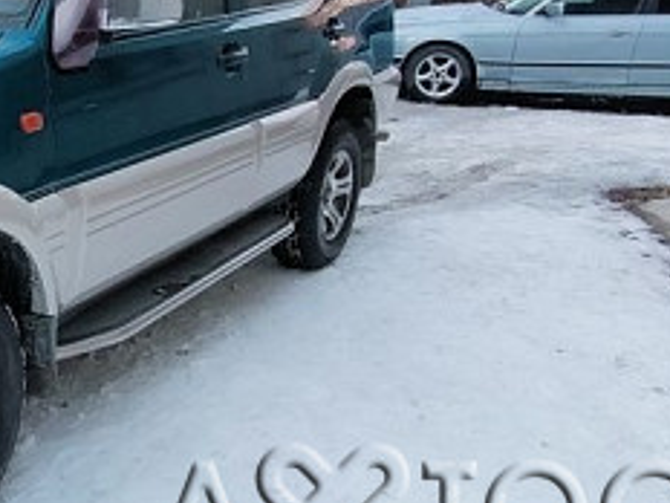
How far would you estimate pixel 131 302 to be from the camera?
3.15 metres

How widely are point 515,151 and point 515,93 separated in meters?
2.81

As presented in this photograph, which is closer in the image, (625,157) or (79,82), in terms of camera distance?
(79,82)

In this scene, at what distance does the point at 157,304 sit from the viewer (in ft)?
10.3

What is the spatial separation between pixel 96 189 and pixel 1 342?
59 cm

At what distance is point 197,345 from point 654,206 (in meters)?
3.75

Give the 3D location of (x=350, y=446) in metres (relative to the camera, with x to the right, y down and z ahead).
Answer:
(0.03, 0.61, 3.13)

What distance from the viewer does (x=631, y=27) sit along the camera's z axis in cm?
993

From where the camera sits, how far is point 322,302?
4.38 metres

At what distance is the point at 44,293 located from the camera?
8.42ft

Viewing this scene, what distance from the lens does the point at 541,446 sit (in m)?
3.28

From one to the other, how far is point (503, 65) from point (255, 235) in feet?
21.7

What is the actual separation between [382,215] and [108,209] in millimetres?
3271

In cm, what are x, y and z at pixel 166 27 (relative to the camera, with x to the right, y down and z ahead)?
(-54, -72, 304)

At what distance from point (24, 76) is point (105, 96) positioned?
378 mm

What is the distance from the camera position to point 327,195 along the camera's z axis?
15.4 feet

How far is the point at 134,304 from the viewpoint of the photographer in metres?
3.12

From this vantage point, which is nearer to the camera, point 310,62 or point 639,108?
point 310,62

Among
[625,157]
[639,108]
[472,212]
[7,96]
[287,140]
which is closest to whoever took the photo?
[7,96]

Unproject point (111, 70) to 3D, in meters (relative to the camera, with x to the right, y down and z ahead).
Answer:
(-0.66, -0.54, 2.76)

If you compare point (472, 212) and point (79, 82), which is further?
point (472, 212)

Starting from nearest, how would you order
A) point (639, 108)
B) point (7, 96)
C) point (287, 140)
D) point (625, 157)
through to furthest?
point (7, 96) → point (287, 140) → point (625, 157) → point (639, 108)

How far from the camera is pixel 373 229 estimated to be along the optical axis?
561 centimetres
